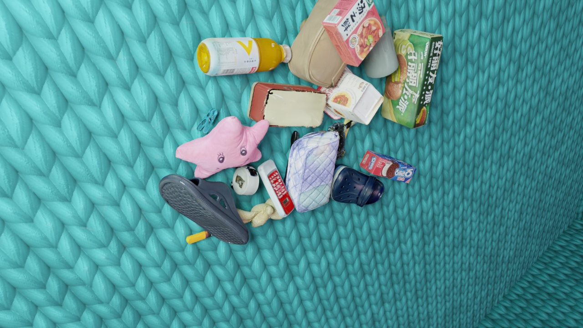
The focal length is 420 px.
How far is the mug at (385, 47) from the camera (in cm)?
101.6
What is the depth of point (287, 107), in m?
0.876
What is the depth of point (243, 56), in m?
0.772
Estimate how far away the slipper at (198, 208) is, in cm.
88.9
